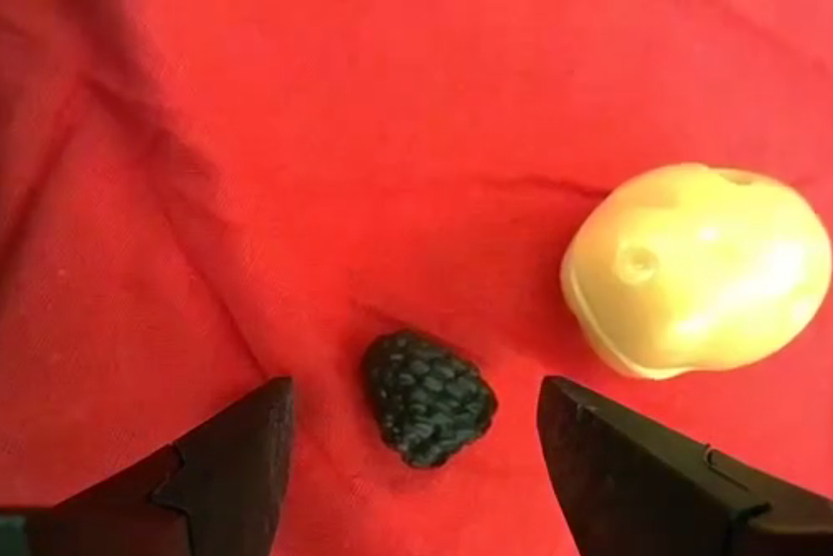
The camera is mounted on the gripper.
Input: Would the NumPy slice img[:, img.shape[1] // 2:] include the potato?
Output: yes
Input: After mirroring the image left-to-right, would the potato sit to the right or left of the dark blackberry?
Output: left
